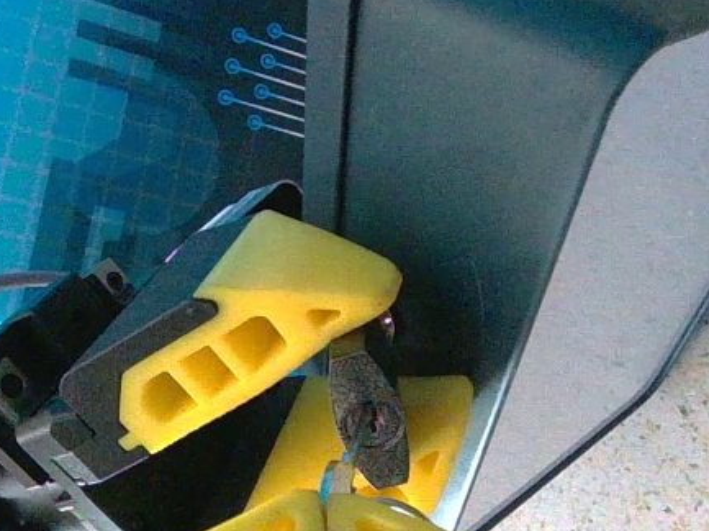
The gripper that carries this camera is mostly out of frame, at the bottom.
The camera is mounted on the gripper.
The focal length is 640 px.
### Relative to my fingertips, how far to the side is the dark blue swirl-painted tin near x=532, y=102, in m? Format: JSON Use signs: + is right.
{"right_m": 0.034}

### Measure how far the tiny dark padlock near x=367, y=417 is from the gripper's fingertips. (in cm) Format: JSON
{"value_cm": 3.4}

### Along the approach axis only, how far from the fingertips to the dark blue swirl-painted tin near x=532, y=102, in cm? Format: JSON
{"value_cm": 4.0}

